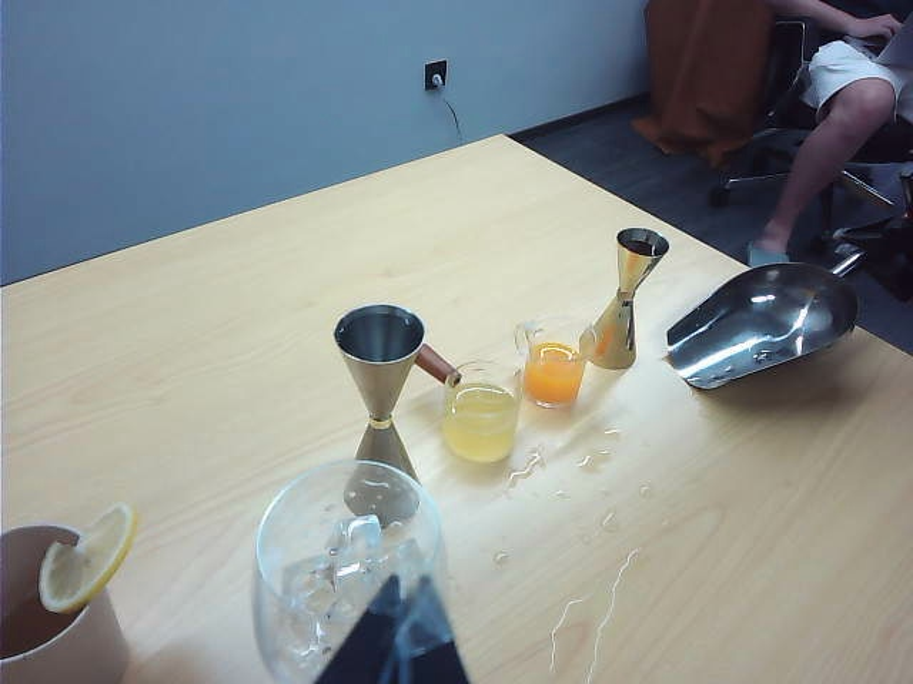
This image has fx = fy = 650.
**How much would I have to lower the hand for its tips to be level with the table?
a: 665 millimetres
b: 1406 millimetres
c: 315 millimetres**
c: 315 millimetres

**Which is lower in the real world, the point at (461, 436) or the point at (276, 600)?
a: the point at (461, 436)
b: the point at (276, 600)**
a: the point at (461, 436)

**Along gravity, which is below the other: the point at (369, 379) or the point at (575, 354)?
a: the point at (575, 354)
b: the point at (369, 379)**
a: the point at (575, 354)

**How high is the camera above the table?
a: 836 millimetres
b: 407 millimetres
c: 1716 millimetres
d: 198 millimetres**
b: 407 millimetres

